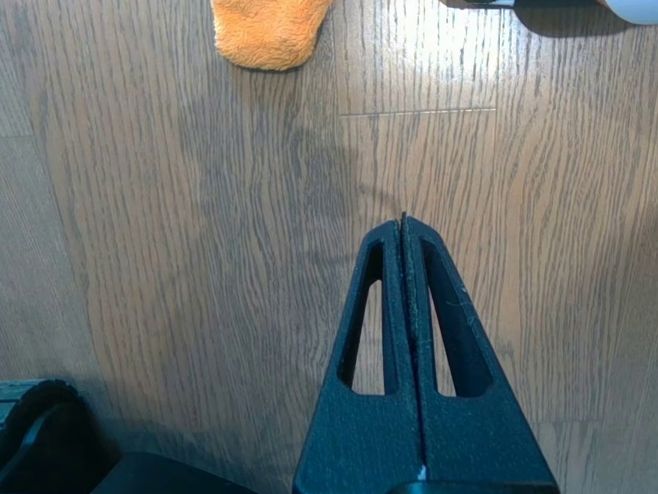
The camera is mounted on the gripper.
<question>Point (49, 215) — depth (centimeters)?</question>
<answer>45.3 centimeters</answer>
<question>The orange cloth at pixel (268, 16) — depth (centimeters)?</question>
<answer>36.0 centimeters</answer>
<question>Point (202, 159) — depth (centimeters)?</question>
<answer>42.8 centimeters</answer>
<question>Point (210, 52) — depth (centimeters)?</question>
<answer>39.8 centimeters</answer>
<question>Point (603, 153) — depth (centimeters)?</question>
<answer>41.0 centimeters</answer>
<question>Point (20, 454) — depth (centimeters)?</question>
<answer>41.9 centimeters</answer>
